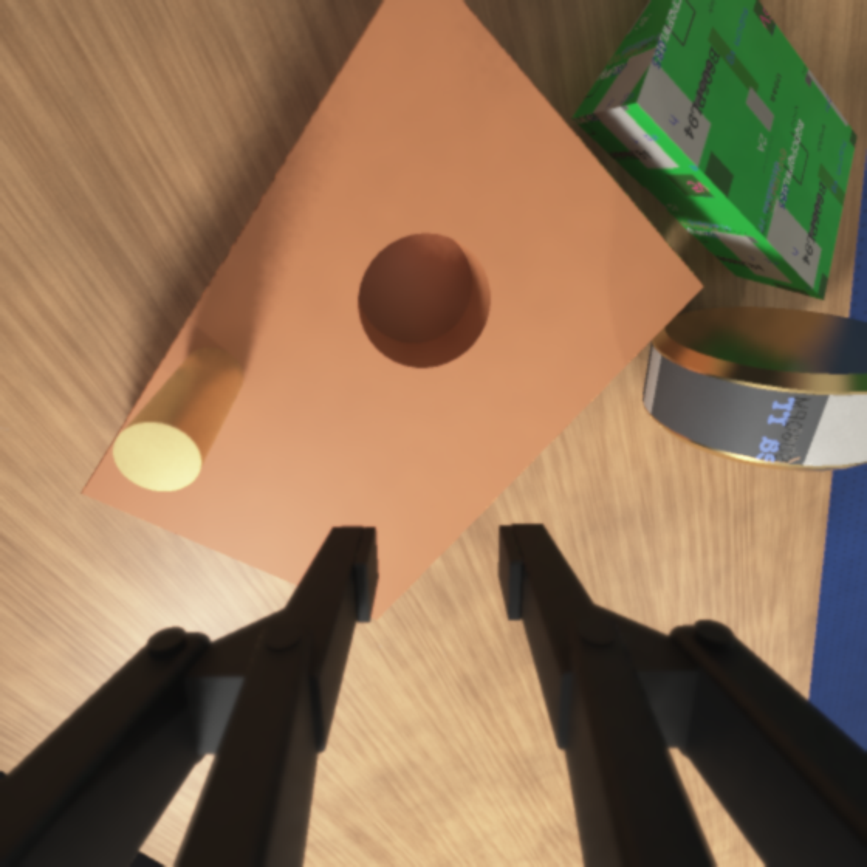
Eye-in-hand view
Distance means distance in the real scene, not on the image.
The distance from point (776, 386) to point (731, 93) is 3.7 in.
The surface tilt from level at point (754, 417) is 42 degrees.
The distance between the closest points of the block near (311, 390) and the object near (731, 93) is 0.6 in.
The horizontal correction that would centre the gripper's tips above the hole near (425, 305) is 1.3 in.
